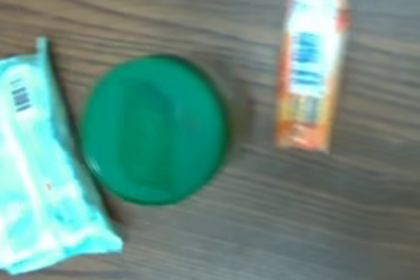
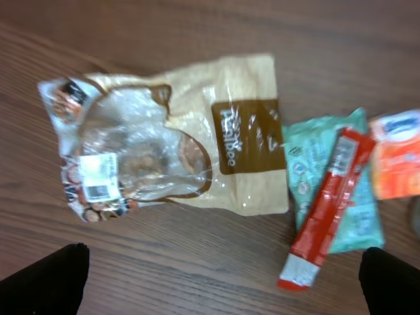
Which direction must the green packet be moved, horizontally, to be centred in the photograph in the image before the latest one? right
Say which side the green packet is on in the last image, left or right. right
